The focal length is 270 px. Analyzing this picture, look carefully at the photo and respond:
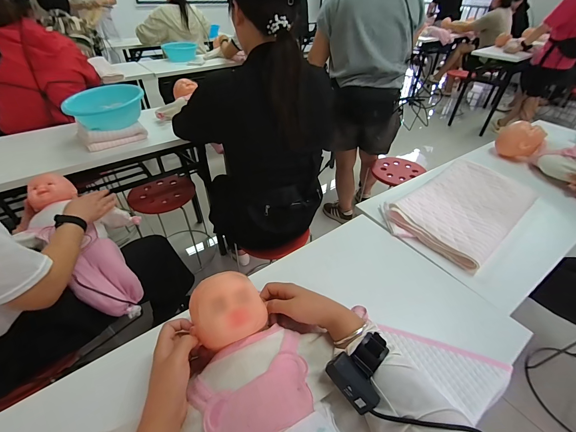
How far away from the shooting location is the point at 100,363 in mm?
540

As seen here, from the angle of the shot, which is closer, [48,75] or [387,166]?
[48,75]

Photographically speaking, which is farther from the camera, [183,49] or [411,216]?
[183,49]

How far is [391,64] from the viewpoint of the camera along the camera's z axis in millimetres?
1155

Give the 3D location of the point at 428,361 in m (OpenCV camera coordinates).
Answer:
(0.226, 0.235, 0.438)

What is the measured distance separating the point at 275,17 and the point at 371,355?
74.0 cm

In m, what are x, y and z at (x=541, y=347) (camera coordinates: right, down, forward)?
(1.075, 0.557, 1.155)

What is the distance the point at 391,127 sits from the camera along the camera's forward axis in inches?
51.80

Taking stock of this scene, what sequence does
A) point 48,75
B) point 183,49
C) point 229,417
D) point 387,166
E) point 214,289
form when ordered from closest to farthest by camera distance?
1. point 229,417
2. point 214,289
3. point 48,75
4. point 387,166
5. point 183,49

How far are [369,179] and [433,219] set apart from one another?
0.982 m

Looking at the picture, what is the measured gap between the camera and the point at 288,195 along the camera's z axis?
2.763 ft

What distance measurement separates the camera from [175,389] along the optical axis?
0.336 meters

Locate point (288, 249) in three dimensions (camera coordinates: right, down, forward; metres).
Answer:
(0.001, 0.140, 1.124)

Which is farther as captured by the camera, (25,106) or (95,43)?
(95,43)

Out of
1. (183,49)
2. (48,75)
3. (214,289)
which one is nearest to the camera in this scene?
(214,289)

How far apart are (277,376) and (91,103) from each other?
1.092 meters

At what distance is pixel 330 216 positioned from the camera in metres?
1.850

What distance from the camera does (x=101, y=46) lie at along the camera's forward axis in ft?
7.061

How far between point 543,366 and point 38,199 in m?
1.906

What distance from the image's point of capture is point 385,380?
35.6cm

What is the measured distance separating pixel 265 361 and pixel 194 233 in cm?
142.2

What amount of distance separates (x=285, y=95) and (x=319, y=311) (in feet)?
1.778

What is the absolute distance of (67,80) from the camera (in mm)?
1199
